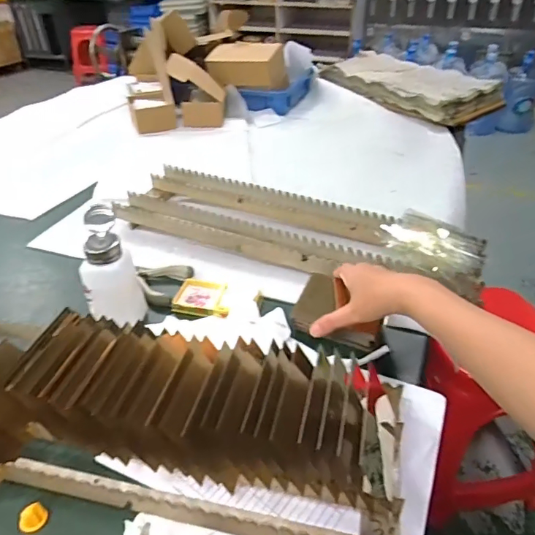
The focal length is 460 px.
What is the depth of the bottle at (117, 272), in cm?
54.1
